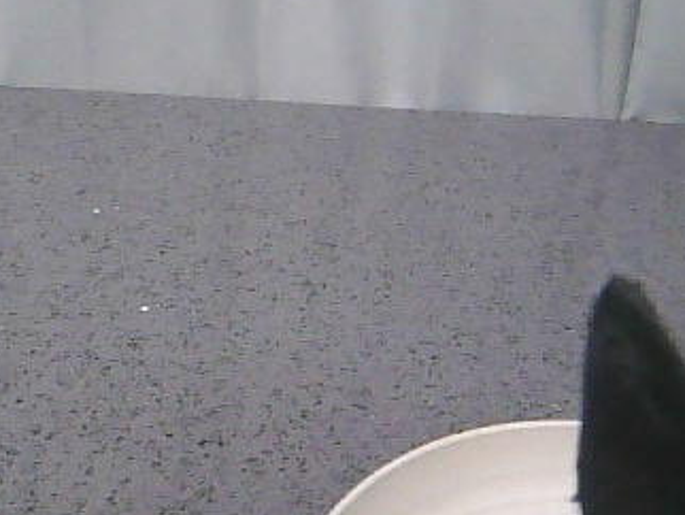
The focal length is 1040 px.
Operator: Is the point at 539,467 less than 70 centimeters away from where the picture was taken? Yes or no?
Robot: Yes.
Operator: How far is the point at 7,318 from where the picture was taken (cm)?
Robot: 47.0 centimeters.
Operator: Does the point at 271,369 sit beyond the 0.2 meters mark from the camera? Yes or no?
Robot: Yes.
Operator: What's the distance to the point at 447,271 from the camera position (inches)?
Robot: 21.2 inches.
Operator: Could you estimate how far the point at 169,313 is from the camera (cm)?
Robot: 48.4 centimeters.
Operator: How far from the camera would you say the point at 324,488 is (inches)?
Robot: 15.5 inches.
